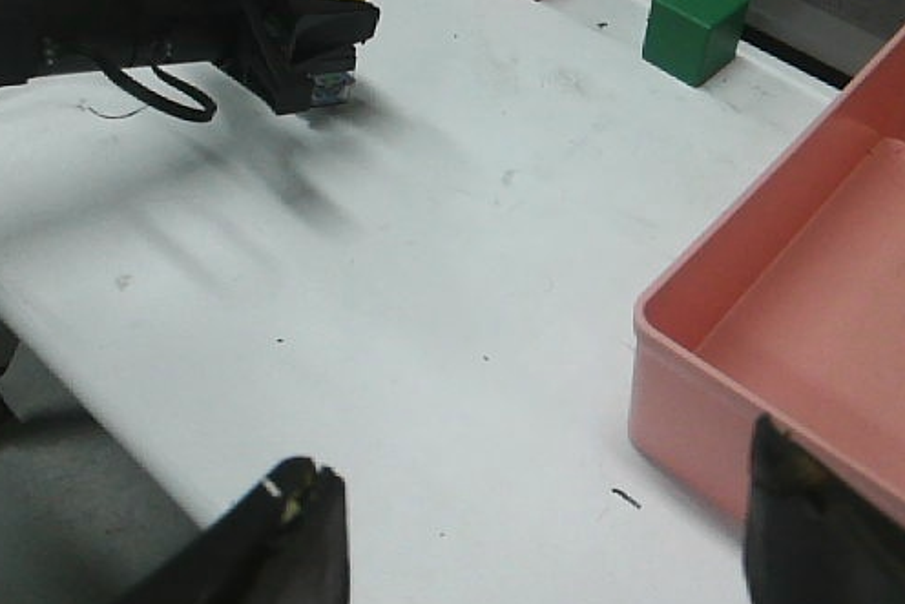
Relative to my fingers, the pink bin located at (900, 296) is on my right.
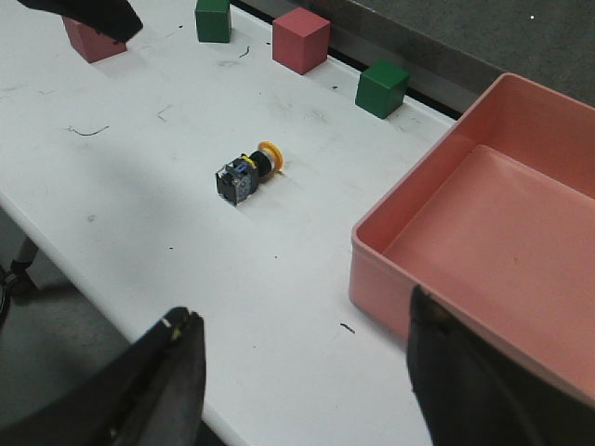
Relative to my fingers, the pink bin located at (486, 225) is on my right.
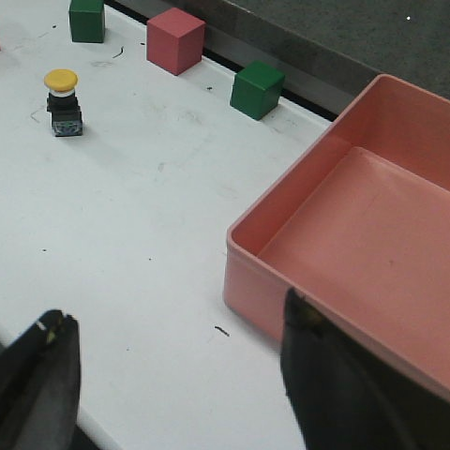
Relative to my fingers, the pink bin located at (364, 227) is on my right.
